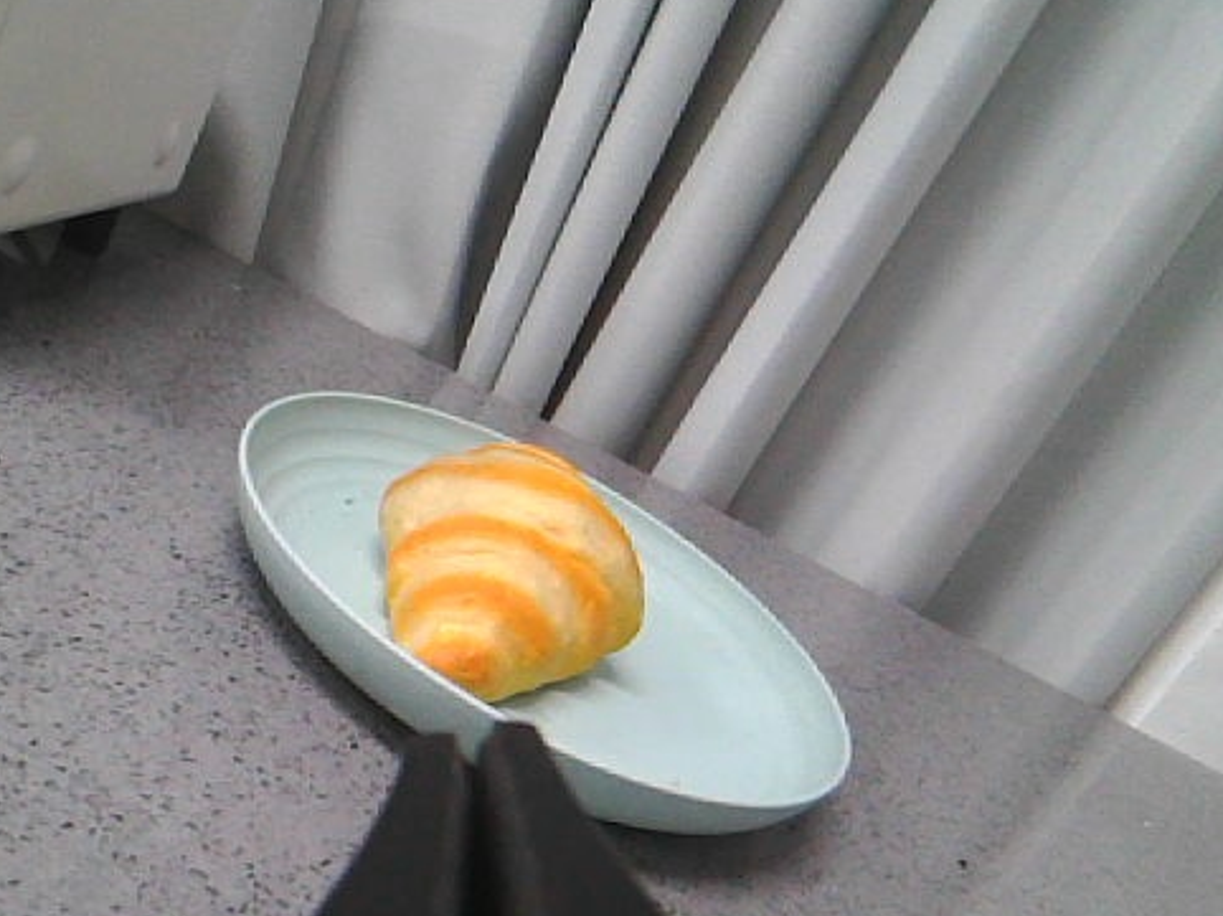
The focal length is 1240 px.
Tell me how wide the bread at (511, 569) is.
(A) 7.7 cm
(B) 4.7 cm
A
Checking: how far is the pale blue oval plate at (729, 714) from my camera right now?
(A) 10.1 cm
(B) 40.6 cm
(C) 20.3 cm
B
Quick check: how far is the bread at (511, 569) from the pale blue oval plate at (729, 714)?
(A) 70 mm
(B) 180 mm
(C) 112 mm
C
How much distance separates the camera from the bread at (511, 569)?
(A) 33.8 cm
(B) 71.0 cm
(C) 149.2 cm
A
